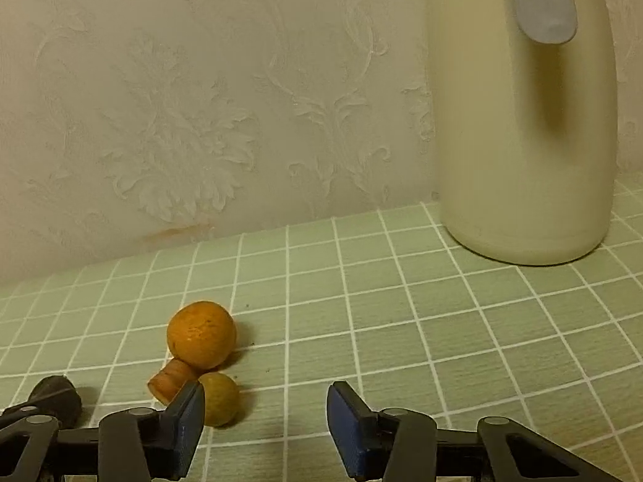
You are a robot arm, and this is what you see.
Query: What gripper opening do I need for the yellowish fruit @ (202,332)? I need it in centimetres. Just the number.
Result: 3.7
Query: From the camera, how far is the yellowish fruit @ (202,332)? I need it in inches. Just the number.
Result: 9.5
